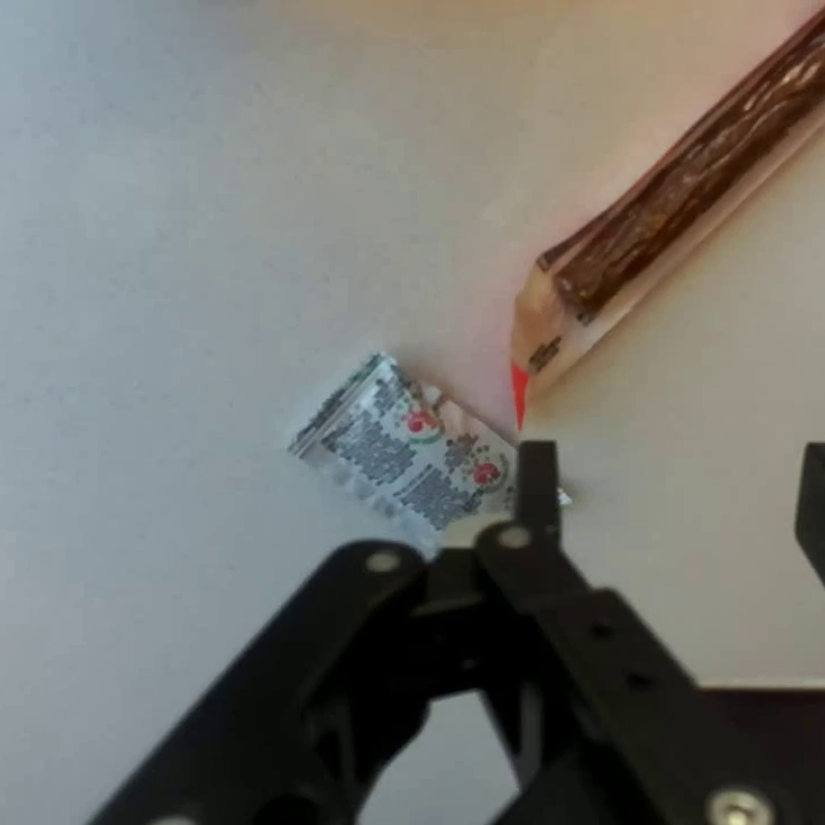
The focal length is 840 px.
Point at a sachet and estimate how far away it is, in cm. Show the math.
Pixel: (405, 448)
Endpoints: (372, 509), (453, 398)
Apparent span = sqrt((453 - 372)**2 + (509 - 398)**2) = 137 px
Physical span ~ 3.8 cm
Distance = focal length * physical span / apparent span = 840 * 3.8 / 137 = 23.3 cm
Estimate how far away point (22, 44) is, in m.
0.171
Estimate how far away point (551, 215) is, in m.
0.221
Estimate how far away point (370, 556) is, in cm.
12.0
